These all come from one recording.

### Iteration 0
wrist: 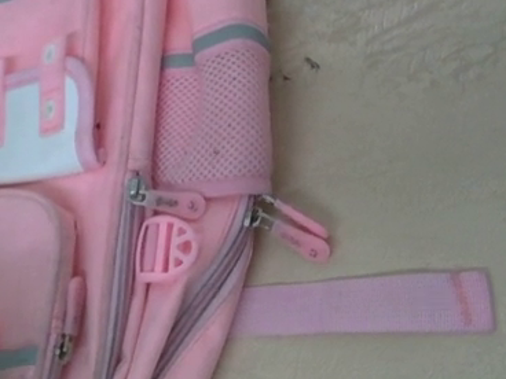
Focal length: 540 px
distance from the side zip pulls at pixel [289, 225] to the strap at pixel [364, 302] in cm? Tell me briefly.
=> Approximately 5.1 centimeters.
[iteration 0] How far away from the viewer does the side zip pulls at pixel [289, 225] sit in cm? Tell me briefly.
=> Around 27.1 centimeters.
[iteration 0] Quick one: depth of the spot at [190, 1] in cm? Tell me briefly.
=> Depth: 27.9 centimeters.

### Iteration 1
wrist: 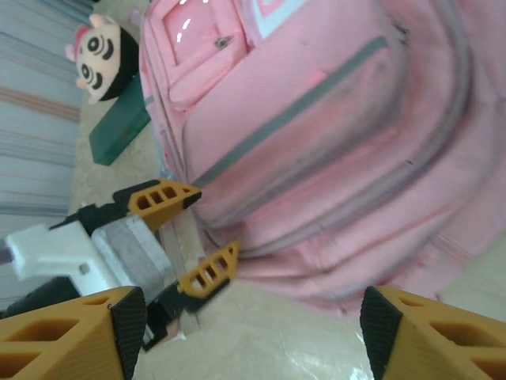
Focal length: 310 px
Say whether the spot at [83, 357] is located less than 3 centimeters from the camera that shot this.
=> no
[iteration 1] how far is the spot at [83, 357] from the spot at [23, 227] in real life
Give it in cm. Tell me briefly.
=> Looks like 72.6 centimeters.
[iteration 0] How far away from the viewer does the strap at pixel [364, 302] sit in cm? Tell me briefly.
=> About 25.8 centimeters.

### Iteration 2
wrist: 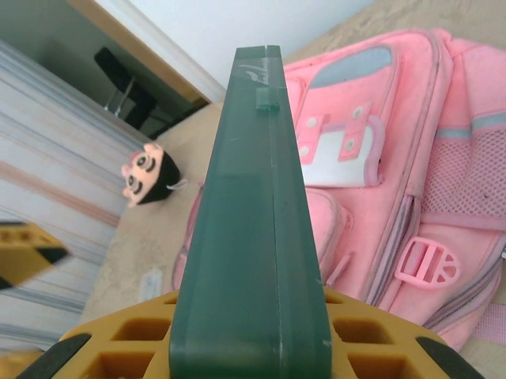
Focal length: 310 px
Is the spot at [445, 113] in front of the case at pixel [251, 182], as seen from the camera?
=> no
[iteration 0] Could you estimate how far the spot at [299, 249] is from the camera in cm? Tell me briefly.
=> It's 27.4 centimeters away.
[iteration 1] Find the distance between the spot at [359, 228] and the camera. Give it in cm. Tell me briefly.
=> Around 21.5 centimeters.
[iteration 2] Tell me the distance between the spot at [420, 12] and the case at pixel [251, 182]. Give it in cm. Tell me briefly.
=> Roughly 46.0 centimeters.
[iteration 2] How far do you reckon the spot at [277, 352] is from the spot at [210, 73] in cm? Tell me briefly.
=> Close to 79.5 centimeters.
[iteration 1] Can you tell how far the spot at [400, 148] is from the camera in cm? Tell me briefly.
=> It's roughly 20.1 centimeters from the lens.
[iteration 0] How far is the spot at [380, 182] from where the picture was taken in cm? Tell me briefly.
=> Roughly 27.5 centimeters.
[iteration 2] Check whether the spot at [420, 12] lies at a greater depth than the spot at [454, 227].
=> yes
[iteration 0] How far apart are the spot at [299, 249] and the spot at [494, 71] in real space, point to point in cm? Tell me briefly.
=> Around 12.6 centimeters, point to point.
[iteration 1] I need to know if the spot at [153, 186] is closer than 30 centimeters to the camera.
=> yes
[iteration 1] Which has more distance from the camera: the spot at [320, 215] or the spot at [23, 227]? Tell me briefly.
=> The spot at [23, 227] is more distant.
